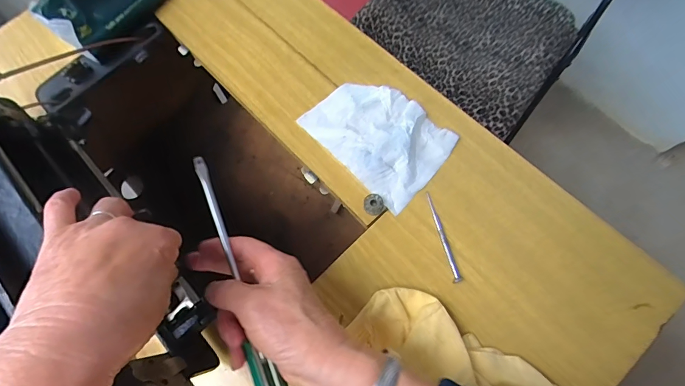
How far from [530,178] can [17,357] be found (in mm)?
430

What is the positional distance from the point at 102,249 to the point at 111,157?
0.522 meters

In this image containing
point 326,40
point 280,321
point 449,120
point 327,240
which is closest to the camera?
point 280,321

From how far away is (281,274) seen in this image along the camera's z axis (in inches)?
11.38

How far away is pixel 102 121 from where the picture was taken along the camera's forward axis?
64.0 centimetres

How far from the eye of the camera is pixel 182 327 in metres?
0.338

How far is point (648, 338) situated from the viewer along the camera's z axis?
0.355m

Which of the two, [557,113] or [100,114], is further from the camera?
[557,113]

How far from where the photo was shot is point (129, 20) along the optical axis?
0.498 m

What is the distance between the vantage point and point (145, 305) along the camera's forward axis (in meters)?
0.221

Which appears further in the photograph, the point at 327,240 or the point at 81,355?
the point at 327,240

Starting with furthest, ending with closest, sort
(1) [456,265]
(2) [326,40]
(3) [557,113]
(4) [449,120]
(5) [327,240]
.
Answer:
(3) [557,113] > (5) [327,240] > (2) [326,40] > (4) [449,120] > (1) [456,265]

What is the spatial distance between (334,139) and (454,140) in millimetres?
134

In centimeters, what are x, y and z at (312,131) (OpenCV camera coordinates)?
(-3.5, -7.1, 45.3)

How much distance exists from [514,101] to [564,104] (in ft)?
2.291

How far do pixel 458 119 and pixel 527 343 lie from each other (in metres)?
0.243

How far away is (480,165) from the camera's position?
0.426 meters

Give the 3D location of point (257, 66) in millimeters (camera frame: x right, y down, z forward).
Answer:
(-106, -158, 489)

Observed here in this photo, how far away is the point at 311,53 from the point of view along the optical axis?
19.38 inches

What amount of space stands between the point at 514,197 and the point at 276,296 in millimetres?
276

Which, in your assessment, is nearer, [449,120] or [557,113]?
[449,120]

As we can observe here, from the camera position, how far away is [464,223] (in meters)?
0.405

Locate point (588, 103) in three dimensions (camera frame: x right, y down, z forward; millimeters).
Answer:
(777, -283, 1236)
